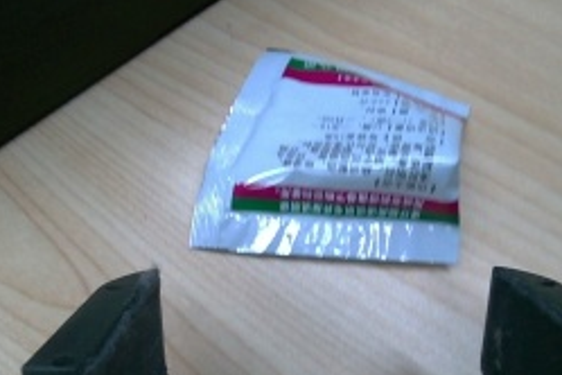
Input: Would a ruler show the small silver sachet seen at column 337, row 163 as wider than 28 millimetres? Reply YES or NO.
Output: YES
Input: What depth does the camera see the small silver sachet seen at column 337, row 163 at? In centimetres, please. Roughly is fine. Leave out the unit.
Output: 13
